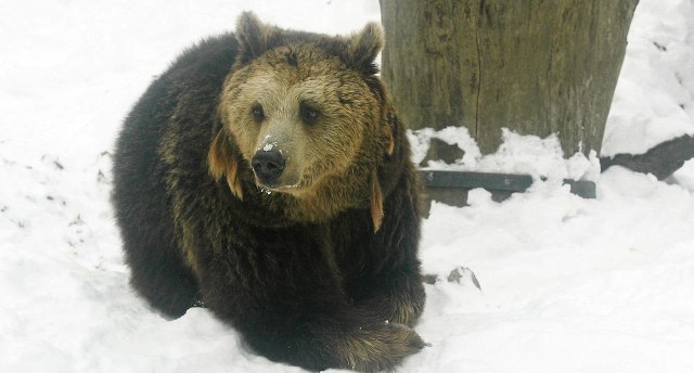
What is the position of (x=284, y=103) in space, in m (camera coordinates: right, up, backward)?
(-0.30, 0.40, -3.94)

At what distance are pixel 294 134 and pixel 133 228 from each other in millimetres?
1640

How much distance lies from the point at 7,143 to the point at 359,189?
4.88 m

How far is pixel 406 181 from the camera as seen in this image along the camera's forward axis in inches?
182

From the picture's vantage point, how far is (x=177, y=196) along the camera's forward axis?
461 cm

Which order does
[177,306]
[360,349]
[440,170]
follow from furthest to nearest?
1. [440,170]
2. [177,306]
3. [360,349]

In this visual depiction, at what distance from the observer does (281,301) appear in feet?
13.8

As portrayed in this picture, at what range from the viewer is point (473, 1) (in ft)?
19.7

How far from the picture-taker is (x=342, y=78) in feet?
13.4

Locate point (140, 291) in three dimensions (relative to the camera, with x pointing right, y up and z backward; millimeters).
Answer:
(-1264, -640, -4945)

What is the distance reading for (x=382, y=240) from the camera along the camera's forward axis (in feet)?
15.2

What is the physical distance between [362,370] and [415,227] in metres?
1.06

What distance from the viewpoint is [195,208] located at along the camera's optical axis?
4488mm

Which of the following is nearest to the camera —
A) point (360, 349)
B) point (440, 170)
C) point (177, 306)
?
point (360, 349)

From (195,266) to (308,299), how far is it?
2.55ft

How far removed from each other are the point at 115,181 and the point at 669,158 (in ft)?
15.6

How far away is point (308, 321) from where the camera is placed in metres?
4.18

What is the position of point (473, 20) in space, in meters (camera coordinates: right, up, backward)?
(0.95, 1.25, -6.07)

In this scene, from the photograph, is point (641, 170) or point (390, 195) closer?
point (390, 195)

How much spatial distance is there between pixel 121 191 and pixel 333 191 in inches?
61.5

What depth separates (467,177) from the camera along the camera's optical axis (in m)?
6.38

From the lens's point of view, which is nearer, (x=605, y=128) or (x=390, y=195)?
(x=390, y=195)
